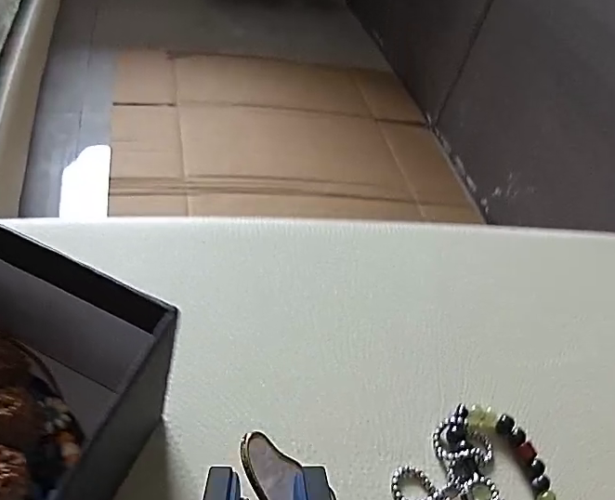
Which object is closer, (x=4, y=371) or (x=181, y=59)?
(x=4, y=371)

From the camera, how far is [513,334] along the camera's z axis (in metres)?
0.250

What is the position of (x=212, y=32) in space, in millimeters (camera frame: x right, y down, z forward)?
(-222, -542, 1325)

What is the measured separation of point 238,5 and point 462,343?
1452mm

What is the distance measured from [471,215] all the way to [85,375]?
3.154ft

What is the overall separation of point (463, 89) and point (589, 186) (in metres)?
0.408

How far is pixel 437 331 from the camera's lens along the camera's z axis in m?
0.240

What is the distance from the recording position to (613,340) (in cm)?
26.6

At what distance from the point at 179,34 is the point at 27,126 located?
667 millimetres

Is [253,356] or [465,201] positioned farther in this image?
[465,201]

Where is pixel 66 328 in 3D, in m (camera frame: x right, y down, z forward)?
(-0.074, 0.023, 0.163)

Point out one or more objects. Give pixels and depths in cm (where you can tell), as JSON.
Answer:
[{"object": "black jewelry box", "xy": [110, 462]}, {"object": "pearly butterfly brooch", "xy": [269, 473], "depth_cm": 11.6}, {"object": "cream table", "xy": [351, 322], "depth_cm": 23.1}]

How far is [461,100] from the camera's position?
3.698 ft

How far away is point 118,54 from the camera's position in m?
1.174

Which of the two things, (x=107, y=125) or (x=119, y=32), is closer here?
(x=107, y=125)

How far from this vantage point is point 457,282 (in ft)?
0.866

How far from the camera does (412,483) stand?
0.616ft

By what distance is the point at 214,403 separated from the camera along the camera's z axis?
19.0 centimetres
